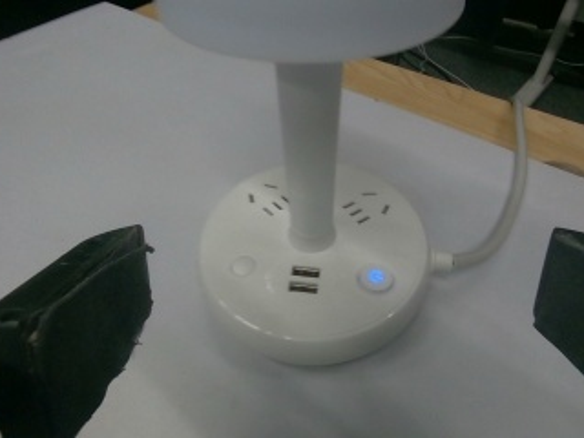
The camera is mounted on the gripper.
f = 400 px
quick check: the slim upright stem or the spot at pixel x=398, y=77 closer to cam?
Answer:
the slim upright stem
